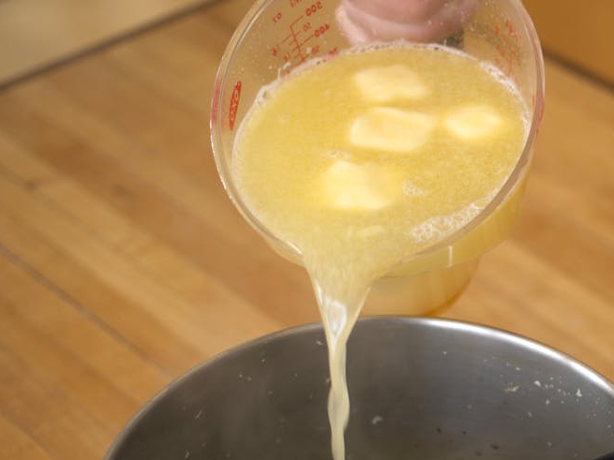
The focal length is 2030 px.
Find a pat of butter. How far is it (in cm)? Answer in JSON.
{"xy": [390, 129], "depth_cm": 75.5}
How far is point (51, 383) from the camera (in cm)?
88.9
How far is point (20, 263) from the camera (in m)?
0.957
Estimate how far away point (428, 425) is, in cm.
80.3
